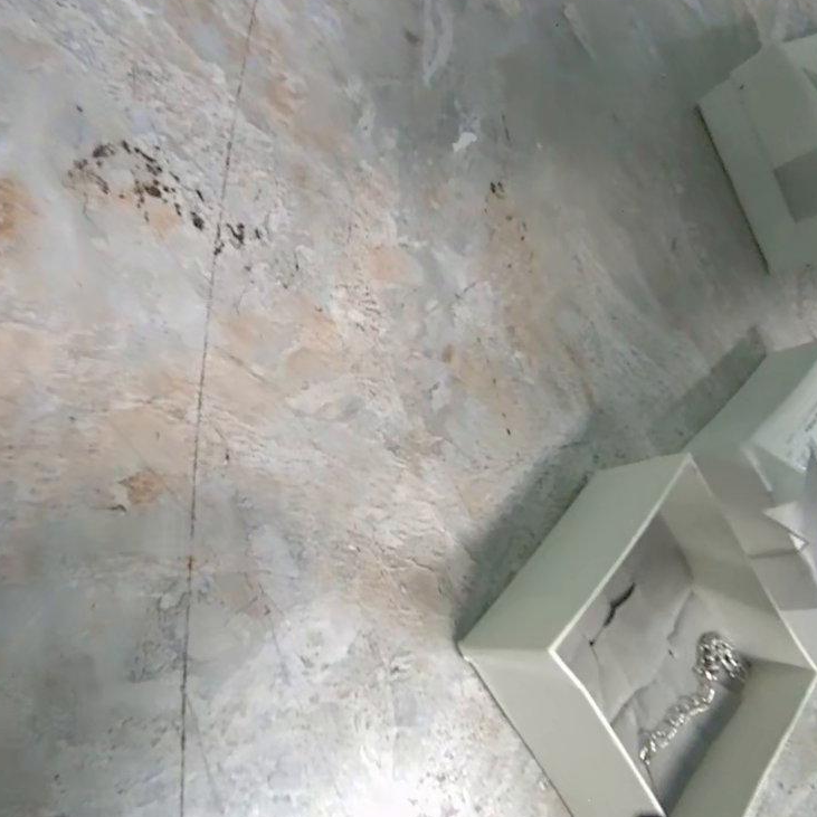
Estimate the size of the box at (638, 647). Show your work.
True span: about 9.4 cm
Opposite edges: (557, 525), (747, 809)
Span in the image = sqrt((747 - 557)^2 + (809 - 525)^2) = 342 px
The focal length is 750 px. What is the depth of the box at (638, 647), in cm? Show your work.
Depth = focal length * true span / span in the image = 750 * 9.4 / 342 = 20.6 cm
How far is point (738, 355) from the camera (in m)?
0.276
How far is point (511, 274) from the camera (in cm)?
22.7
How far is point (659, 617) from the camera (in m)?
0.229
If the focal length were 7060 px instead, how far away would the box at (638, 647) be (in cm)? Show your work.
Depth = focal length * true span / span in the image = 7060 * 9.4 / 342 = 194.0 cm
